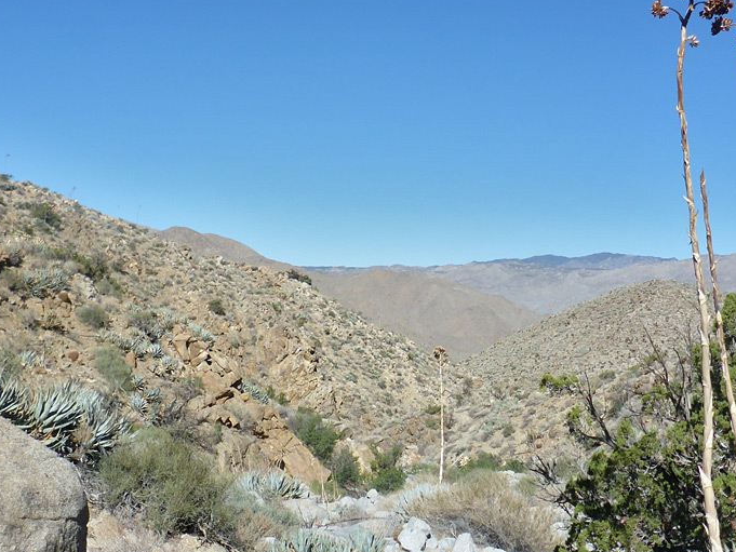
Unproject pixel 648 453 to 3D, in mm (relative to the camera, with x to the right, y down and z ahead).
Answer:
(2608, 1645, 5758)

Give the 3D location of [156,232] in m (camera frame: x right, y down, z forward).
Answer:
(-12.82, -2.62, 40.12)

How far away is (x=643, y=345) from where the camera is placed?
108ft

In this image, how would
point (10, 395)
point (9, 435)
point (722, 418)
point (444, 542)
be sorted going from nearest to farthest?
point (9, 435), point (722, 418), point (10, 395), point (444, 542)

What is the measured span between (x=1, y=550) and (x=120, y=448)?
17.8 ft

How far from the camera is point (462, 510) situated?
11.3 meters

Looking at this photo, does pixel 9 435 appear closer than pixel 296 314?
Yes

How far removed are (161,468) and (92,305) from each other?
10517 mm

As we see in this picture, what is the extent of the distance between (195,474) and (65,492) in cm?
486

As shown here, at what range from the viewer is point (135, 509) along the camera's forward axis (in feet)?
26.6

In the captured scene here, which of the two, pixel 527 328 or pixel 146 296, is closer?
pixel 146 296

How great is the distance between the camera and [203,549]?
26.8ft

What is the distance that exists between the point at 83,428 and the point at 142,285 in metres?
16.0

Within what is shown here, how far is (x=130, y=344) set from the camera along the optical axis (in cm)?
1633

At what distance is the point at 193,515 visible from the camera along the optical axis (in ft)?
27.4

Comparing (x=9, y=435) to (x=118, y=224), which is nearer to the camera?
(x=9, y=435)

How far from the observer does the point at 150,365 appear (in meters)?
16.2

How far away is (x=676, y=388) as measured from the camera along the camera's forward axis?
6.38m

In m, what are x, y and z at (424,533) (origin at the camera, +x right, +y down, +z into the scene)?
(0.95, 4.26, 10.56)

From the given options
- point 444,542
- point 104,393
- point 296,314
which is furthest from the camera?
point 296,314

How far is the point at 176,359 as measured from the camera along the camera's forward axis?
56.8ft

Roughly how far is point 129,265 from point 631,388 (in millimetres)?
18737

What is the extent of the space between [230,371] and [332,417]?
549 cm
